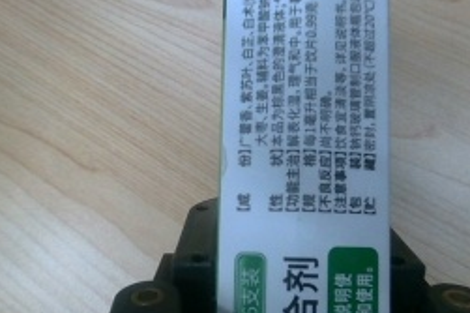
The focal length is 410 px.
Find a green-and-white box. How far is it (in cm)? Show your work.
Pixel: (306, 175)
Endpoints: (217, 212), (388, 215)
Apparent size = √((388 - 217)² + (215 - 212)²) = 171 px
Real size ≈ 3.0 cm
Depth = focal length · real size / apparent size = 410 · 3.0 / 171 = 7.2 cm
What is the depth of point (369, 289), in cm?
7.0
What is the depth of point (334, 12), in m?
0.074
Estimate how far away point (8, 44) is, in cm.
19.7
